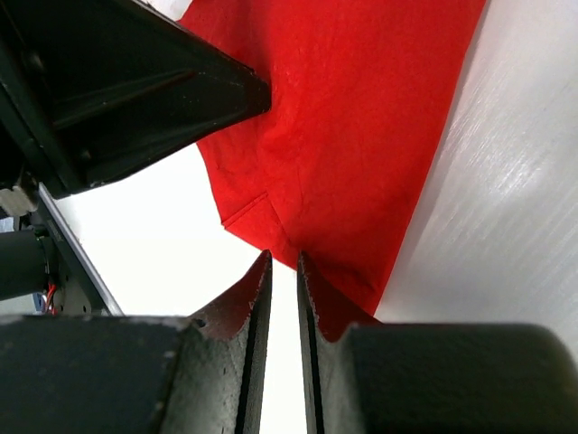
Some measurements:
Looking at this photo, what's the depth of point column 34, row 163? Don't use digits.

ten centimetres

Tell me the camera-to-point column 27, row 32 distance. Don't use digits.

ten centimetres

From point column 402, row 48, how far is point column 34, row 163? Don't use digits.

twelve centimetres

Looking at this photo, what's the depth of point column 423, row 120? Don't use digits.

twelve centimetres

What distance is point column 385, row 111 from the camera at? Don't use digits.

thirteen centimetres

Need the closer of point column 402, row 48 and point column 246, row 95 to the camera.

point column 402, row 48

